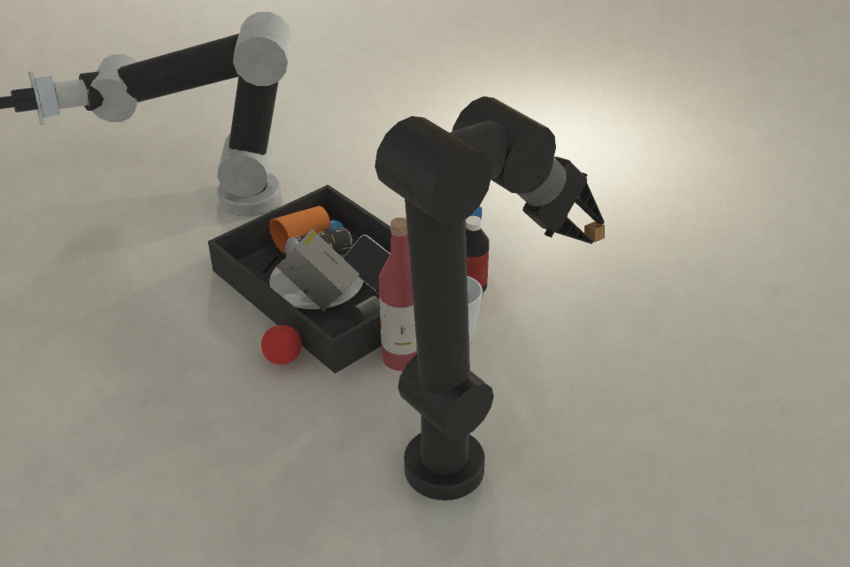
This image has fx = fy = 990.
I'm about to grab the box located at 318,270. How wide is it? A rough figure will do. -> Approximately 12 centimetres.
Can you tell me whether the cup located at 297,225 or the cube located at 595,231 is closer to the camera? -> The cube.
